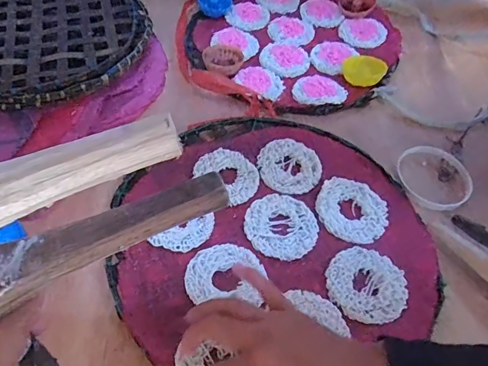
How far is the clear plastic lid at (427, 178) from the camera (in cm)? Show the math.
Edge pixels: (398, 177), (471, 178)
Real span: about 9.2 cm
Span in the image = sqrt((471 - 398)^2 + (178 - 177)^2) = 73 px
Focal length: about 410 px
Distance from the camera = focal length * real span / span in the image = 410 * 9.2 / 73 = 51.7 cm
